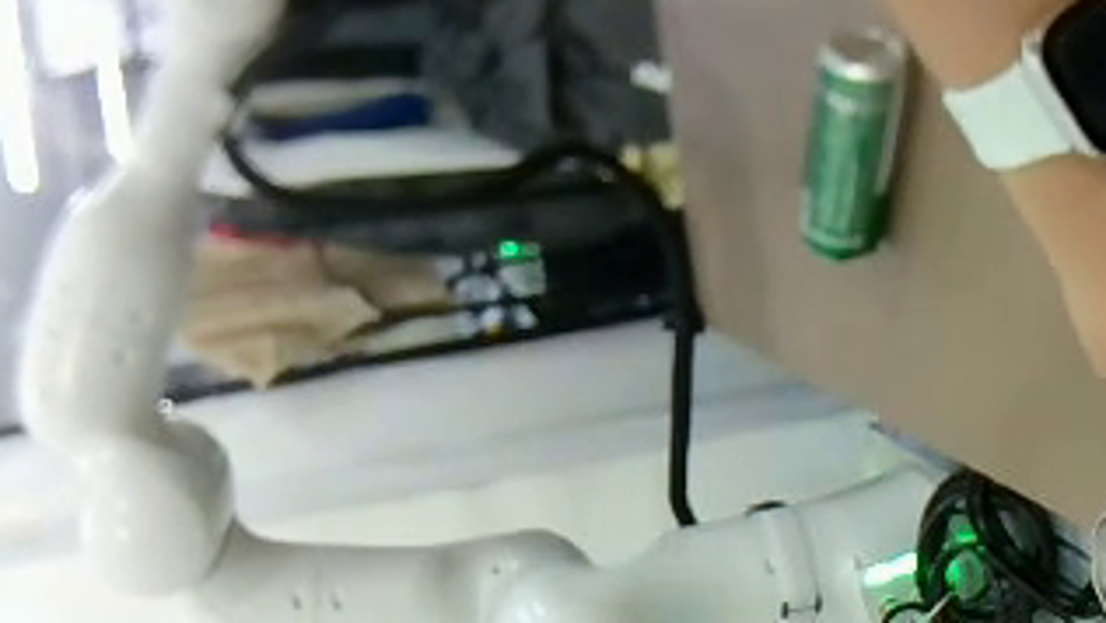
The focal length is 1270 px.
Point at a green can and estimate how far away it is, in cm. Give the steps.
Pixel: (859, 141)
Opposite edges: (839, 261), (868, 29)
Size in pixels = √((868 - 839)² + (261 - 29)²) = 234 px
True size ≈ 13.5 cm
Depth = focal length · true size / size in pixels = 1270 · 13.5 / 234 = 73.3 cm
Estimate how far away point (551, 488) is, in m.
1.81
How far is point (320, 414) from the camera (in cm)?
181.3
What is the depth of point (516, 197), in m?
1.55
